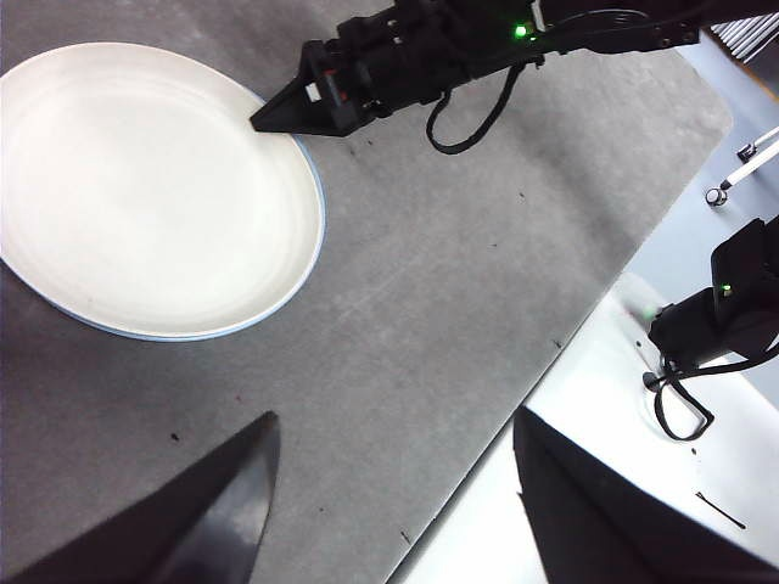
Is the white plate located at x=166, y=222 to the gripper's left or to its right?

left

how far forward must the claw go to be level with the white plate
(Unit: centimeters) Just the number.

25.2

